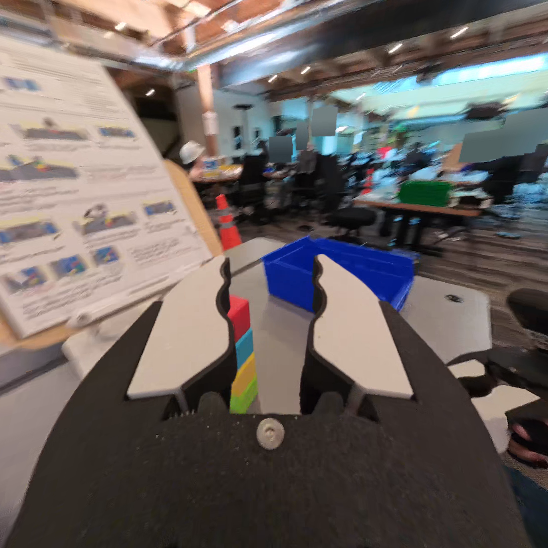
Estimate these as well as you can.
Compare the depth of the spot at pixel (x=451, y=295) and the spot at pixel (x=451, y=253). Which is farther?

spot at pixel (x=451, y=253)

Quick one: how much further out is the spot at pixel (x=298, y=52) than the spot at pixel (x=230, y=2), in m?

0.67

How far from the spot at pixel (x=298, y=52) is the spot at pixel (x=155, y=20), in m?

2.40

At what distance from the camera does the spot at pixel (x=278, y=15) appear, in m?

3.32

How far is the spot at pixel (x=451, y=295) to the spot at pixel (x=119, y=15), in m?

5.53

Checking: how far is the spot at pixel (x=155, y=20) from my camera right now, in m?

3.76

